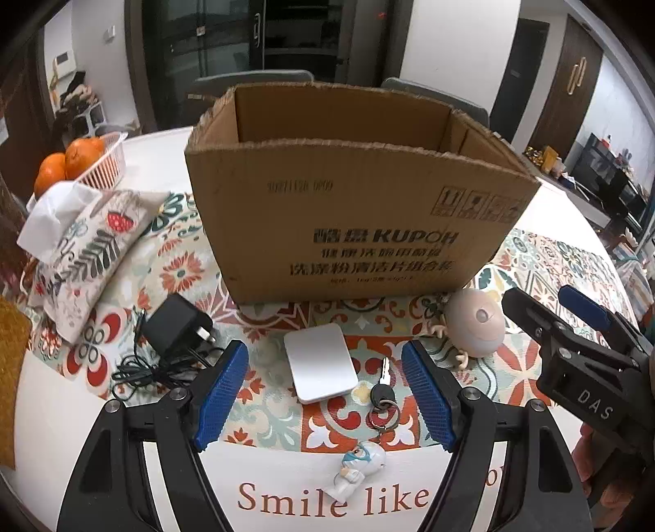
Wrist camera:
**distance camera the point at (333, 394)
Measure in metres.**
0.161

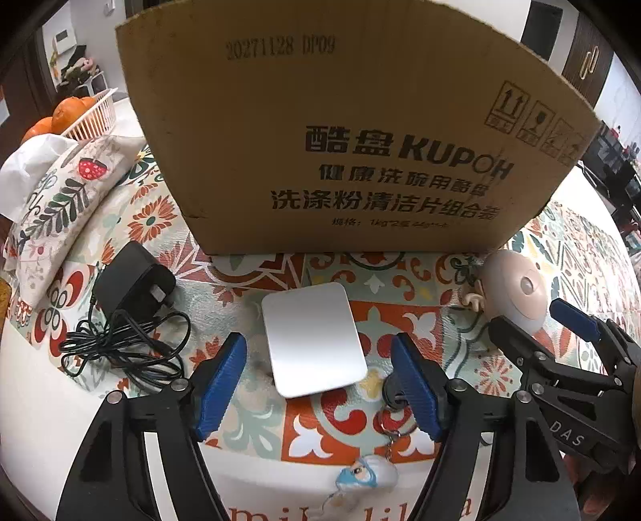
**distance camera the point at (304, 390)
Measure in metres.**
0.103

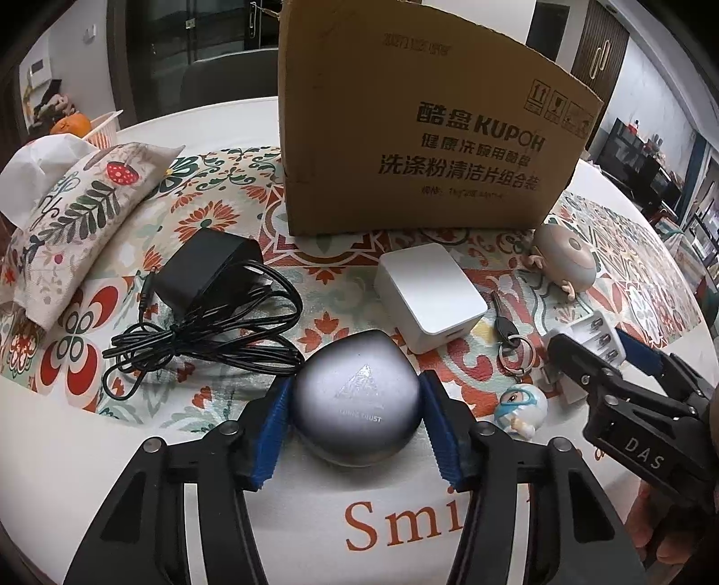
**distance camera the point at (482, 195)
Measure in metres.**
0.170

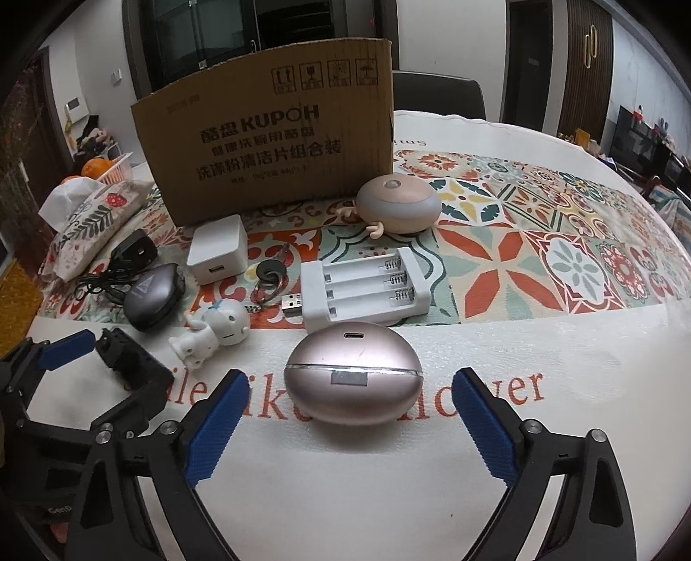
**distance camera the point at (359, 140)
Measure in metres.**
0.196

